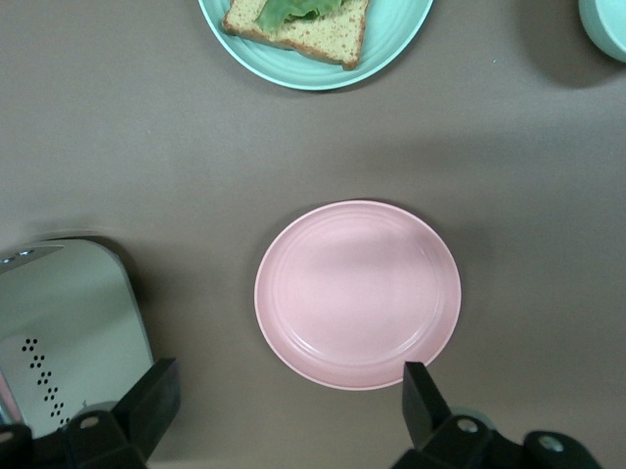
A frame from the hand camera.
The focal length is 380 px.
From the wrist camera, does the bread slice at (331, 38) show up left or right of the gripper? right
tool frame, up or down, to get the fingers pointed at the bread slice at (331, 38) up
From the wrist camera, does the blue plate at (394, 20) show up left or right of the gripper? right
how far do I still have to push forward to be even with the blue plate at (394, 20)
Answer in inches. 7 inches
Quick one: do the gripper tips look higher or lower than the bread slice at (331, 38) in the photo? lower
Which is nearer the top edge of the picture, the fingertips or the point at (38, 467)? the fingertips
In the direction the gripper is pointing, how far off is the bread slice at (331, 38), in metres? 0.16 metres
